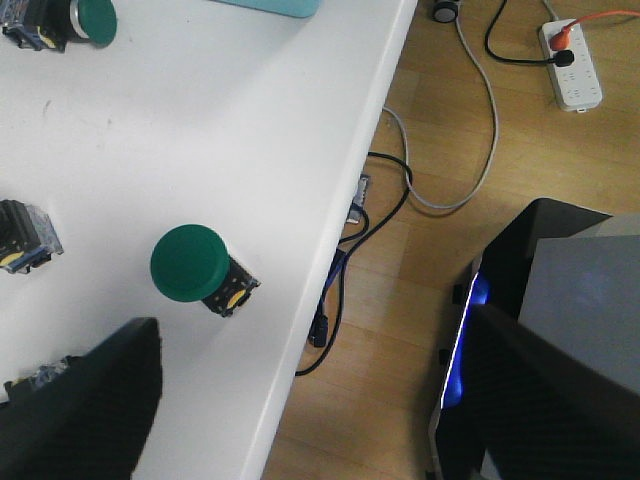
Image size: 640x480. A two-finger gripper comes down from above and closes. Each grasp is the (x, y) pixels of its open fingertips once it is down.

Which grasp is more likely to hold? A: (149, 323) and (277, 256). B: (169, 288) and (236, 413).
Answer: A

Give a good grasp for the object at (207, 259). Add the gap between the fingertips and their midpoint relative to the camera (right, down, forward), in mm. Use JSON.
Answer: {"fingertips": [[179, 323], [233, 222]], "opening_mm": 60, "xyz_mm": [-61, 29, 264]}

